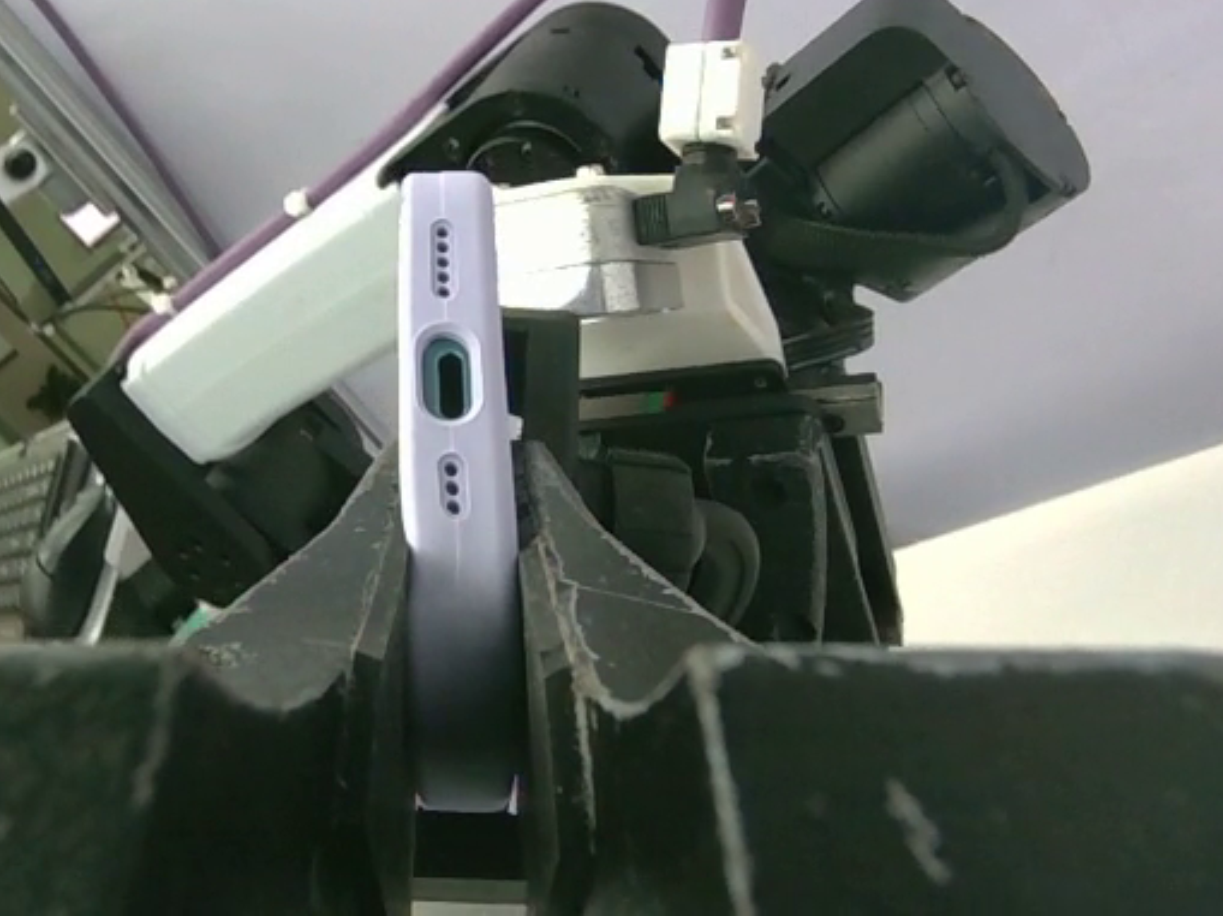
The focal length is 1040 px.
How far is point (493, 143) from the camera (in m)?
0.28
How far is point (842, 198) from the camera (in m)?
0.26
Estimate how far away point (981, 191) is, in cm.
24.5
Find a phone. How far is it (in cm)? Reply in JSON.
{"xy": [452, 345], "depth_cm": 11.4}
